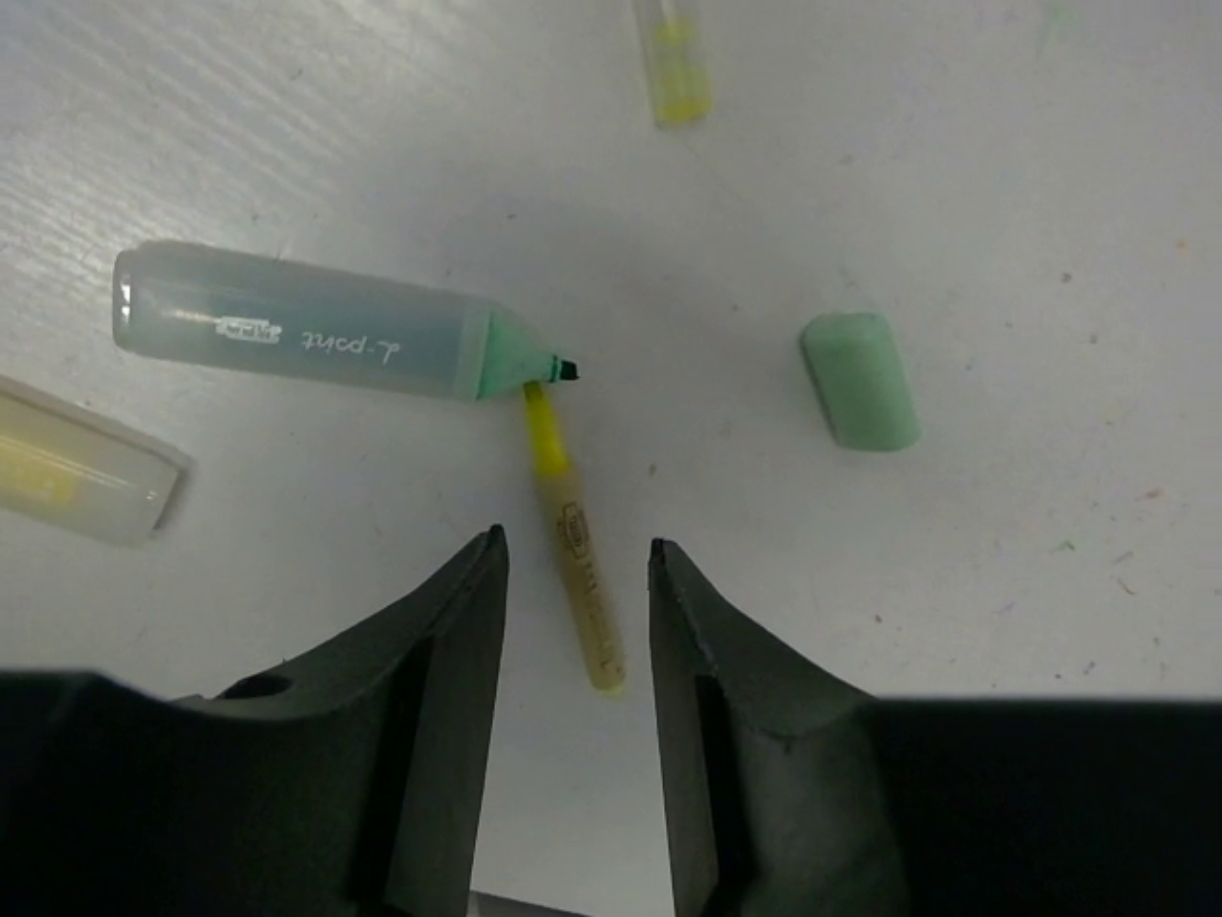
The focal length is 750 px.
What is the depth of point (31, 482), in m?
0.168
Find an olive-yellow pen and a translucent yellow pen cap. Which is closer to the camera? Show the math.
Olive-yellow pen: at (558, 478), depth ≈ 20.8 cm
Translucent yellow pen cap: at (676, 75), depth ≈ 17.7 cm
Comparison: 17.7 < 20.8
Closer: translucent yellow pen cap
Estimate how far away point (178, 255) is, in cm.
16.0
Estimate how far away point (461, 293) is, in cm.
18.4
